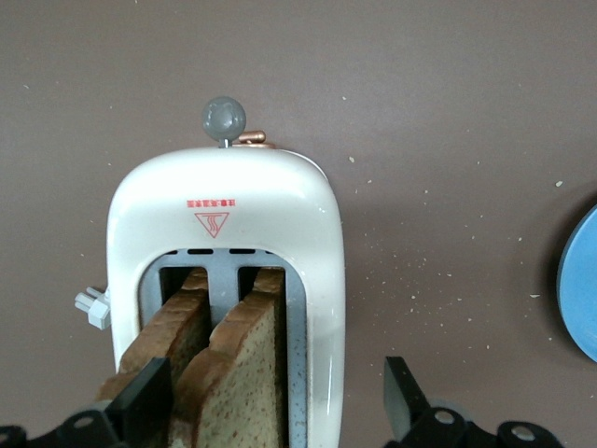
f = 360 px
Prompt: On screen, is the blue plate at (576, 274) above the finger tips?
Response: yes

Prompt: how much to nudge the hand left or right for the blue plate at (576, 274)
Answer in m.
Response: 0.271 to the right

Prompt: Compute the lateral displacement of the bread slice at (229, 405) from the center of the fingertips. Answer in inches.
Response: 0.8 to the left

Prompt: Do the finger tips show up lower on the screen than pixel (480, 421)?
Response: no

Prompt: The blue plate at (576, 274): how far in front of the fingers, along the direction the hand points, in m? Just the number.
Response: 0.177

